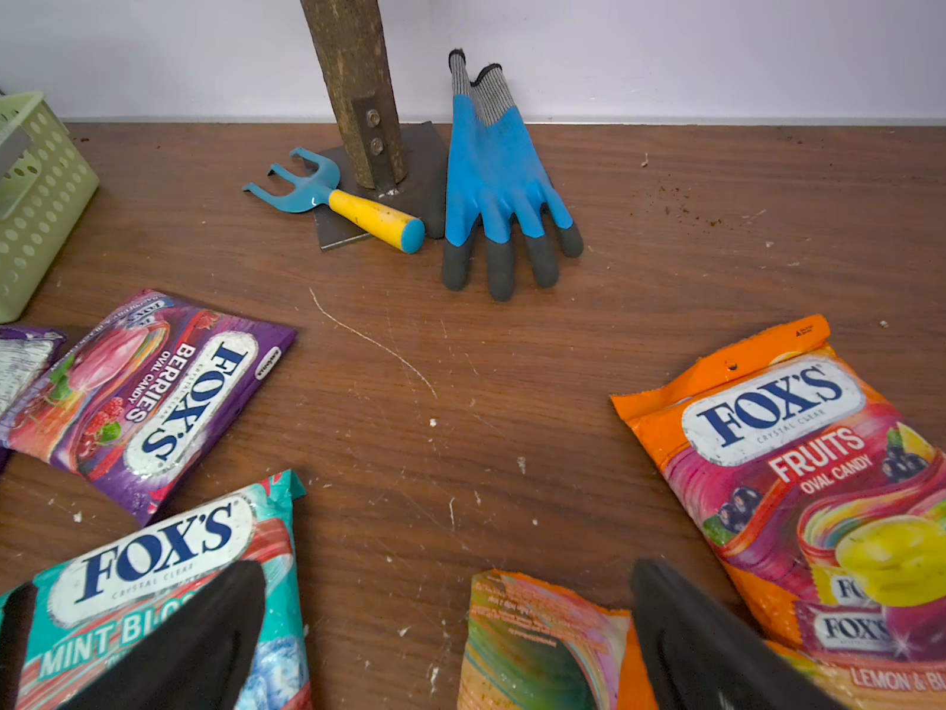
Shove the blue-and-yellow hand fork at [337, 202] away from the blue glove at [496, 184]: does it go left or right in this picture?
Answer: left
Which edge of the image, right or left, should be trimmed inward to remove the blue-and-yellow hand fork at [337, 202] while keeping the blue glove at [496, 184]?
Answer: left
